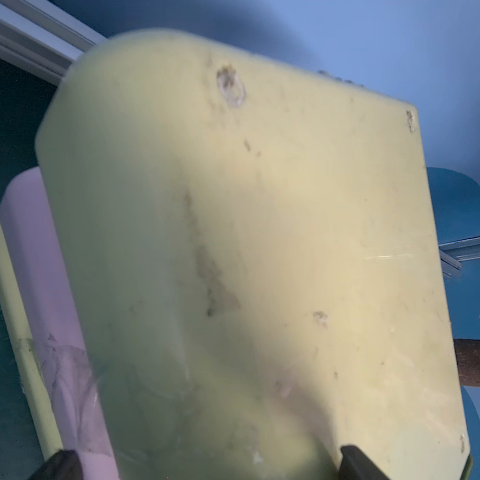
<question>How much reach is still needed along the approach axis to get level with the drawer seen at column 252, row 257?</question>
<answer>1.0 centimeters.</answer>
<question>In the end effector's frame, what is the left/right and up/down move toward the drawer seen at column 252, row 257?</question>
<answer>Shift 1.1 centimeters right and 5.0 centimeters up.</answer>
